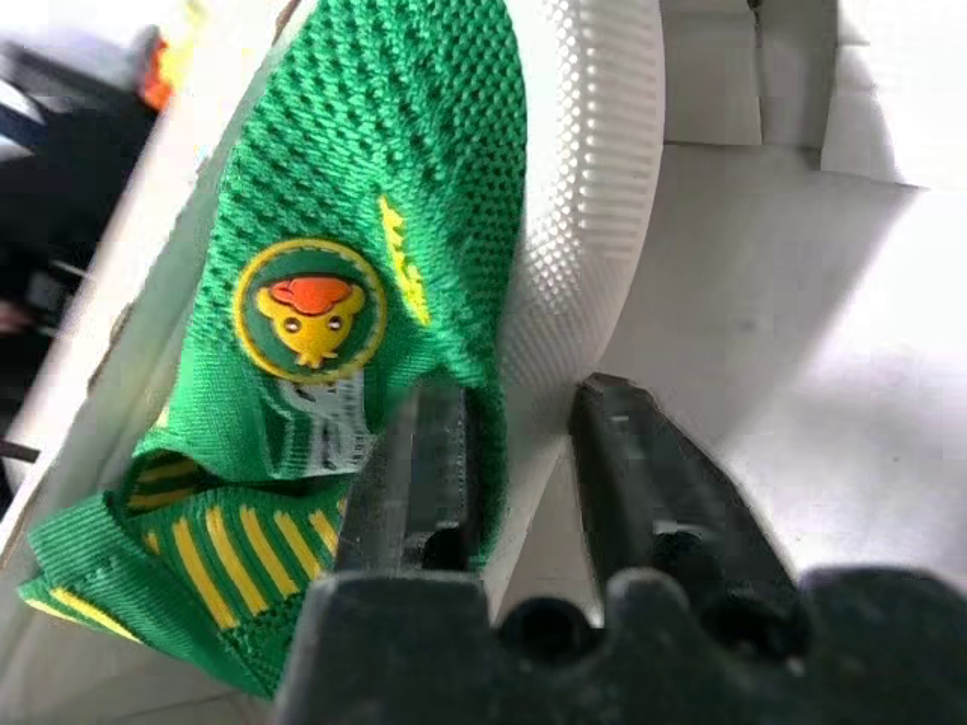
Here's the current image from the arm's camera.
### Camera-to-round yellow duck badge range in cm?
approx. 10 cm

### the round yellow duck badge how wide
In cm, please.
approx. 3 cm

